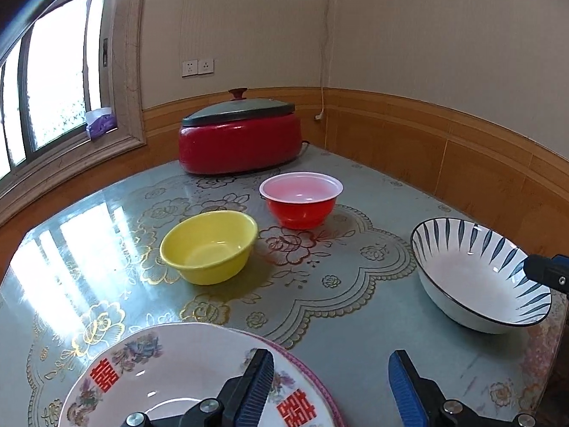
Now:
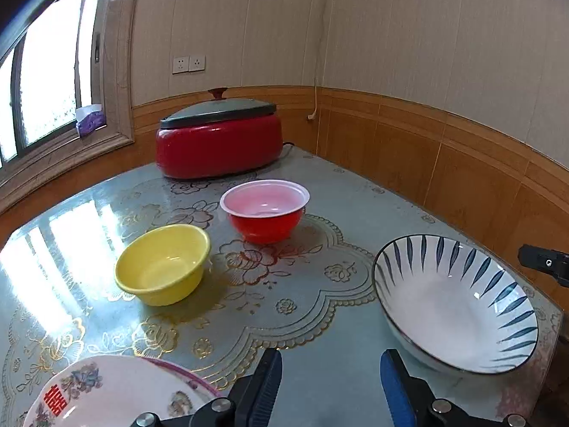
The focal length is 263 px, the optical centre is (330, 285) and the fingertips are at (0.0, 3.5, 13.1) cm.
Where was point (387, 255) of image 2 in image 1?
[419, 234]
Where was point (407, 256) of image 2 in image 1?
[434, 236]
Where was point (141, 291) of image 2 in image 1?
[192, 268]
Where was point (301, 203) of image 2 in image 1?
[335, 192]
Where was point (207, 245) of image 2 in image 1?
[255, 227]
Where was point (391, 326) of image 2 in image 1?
[430, 292]
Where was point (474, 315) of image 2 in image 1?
[496, 285]
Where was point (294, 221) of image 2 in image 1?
[329, 208]
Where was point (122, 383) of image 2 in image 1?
[187, 350]
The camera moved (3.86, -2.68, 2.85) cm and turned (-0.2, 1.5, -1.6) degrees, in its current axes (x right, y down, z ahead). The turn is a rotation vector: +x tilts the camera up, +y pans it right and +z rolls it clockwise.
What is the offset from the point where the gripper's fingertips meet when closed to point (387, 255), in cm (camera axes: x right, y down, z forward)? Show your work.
In image 1: (419, 234)
Lens distortion: too large to triangulate
Depth by eye: about 25.7 cm
Right of the camera = (x - centre x) * depth / focal length = (387 - 330) * 25.7 / 263 = 5.6 cm
Down from the camera = (y - centre y) * depth / focal length = (255 - 285) * 25.7 / 263 = -2.9 cm
From the fingertips = (right, down, depth) - fingertips = (5.6, -2.9, 25.7) - (0.0, 3.5, 13.1) = (5.6, -6.4, 12.6) cm
Between the fingers? no
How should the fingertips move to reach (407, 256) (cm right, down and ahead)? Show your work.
In image 1: (434, 236)
Lens distortion: too large to triangulate
Depth by eye: about 27.9 cm
Right of the camera: about 8.4 cm
Down from the camera: about -3.2 cm
From the fingertips = (right, down, depth) - fingertips = (8.4, -3.2, 27.9) - (0.0, 3.5, 13.1) = (8.4, -6.7, 14.8) cm
Between the fingers? no
